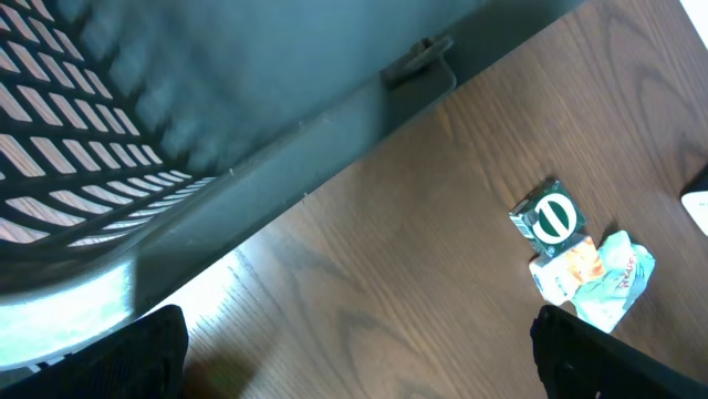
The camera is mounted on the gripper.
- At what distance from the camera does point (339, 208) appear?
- Approximately 37.7 centimeters
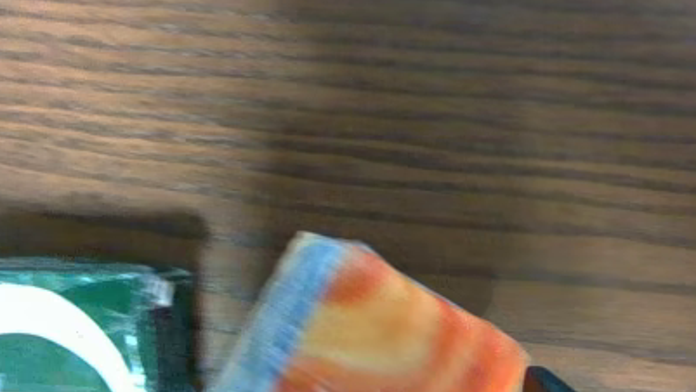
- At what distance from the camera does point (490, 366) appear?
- Approximately 10.9 centimeters
